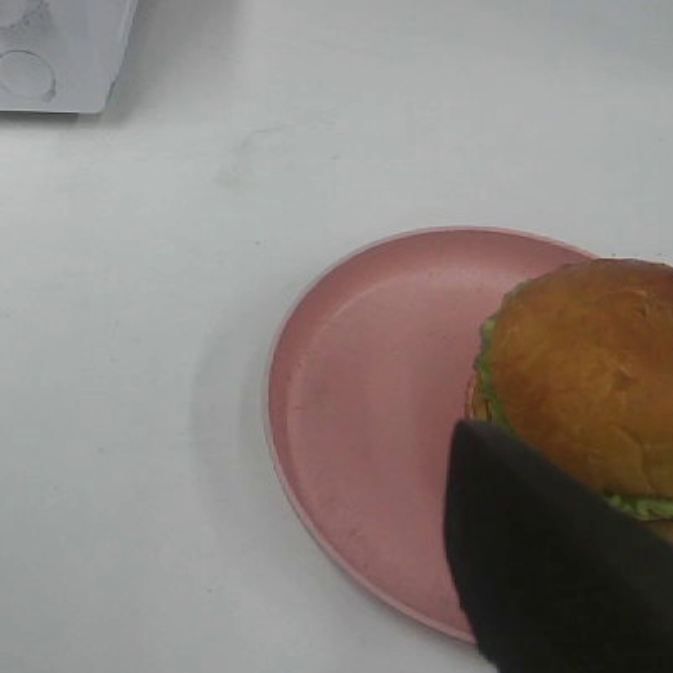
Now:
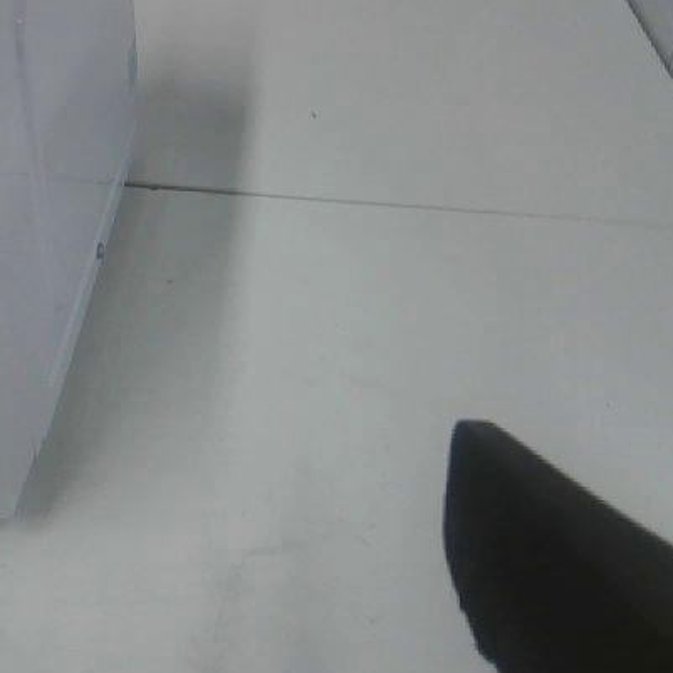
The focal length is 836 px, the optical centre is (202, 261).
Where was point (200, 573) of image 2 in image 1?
[224, 143]
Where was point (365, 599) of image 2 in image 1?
[329, 150]
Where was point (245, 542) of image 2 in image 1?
[253, 128]
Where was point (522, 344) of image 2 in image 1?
[449, 17]
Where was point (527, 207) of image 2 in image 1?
out of view
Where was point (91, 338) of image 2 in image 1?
[141, 31]
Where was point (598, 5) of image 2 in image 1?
out of view
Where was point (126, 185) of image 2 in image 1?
out of view
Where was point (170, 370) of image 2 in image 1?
[198, 45]
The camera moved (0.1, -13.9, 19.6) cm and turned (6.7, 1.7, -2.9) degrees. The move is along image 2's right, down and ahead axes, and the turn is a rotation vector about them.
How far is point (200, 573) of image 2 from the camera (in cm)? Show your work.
Same point in image 1: (224, 143)
Lens distortion: small
Without the rotation = (224, 143) rotated by (-6.7, -1.7, 2.9) degrees = (203, 242)
Shift in y = 242 - 573 = -331 px
Pixels from centre = 242 - 261 = -19 px
Depth = (focal length * move down - pixels from centre * move ahead) / shift = (836 * (-13.9) - (-19) * 19.6) / (-331) = (-11620.4 - (-372.4)) / (-331) = -11248 / (-331) = 34.0 cm
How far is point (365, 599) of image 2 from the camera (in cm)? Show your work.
Same point in image 1: (329, 150)
Lens distortion: small
Without the rotation = (329, 150) rotated by (-6.7, -1.7, 2.9) degrees = (306, 254)
Shift in y = 254 - 599 = -345 px
Pixels from centre = 254 - 261 = -7 px
Depth = (focal length * move down - pixels from centre * move ahead) / shift = (836 * (-13.9) - (-7) * 19.6) / (-345) = (-11620.4 - (-137.2)) / (-345) = -11483.2 / (-345) = 33.3 cm
